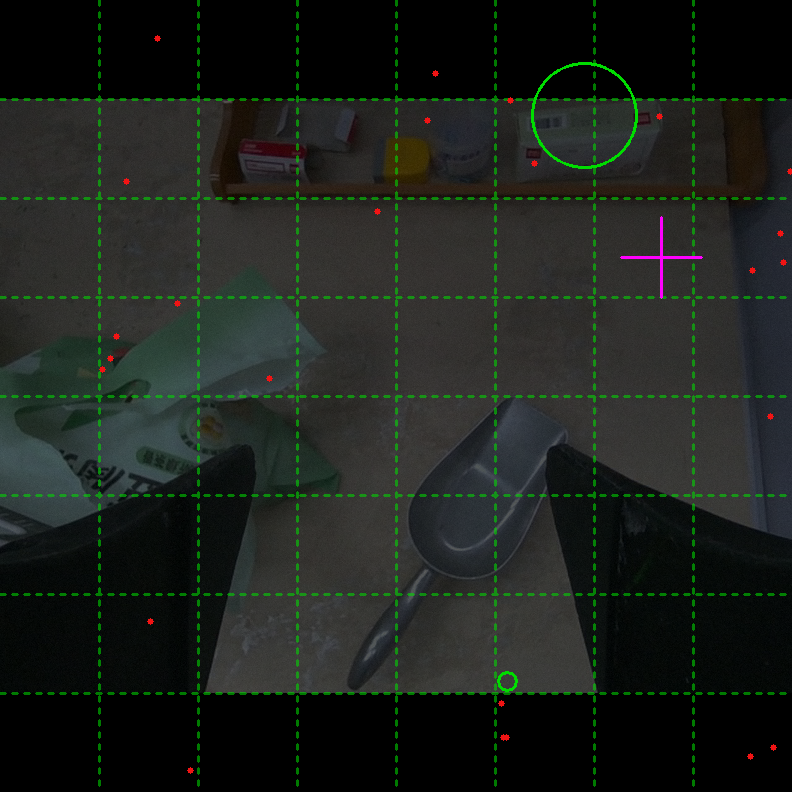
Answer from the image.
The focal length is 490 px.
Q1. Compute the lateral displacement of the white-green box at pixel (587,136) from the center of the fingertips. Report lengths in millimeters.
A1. 152 mm to the right or so.

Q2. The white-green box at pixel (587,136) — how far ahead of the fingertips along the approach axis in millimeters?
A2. Estimated 338 mm.

